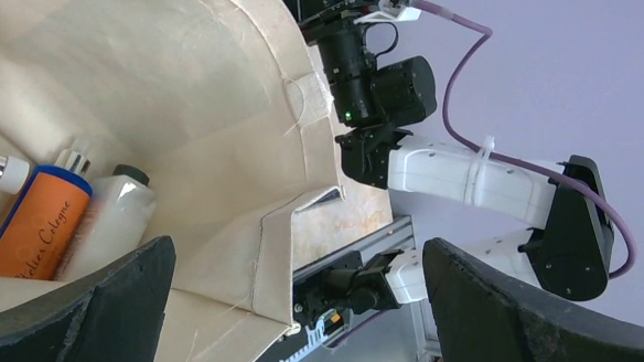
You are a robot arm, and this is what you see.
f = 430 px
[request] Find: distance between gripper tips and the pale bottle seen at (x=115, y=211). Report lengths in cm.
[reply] About 30.2 cm.
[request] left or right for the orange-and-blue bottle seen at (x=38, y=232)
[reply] Left.
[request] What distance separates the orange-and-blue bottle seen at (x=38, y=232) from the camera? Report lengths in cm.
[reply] About 36.1 cm.
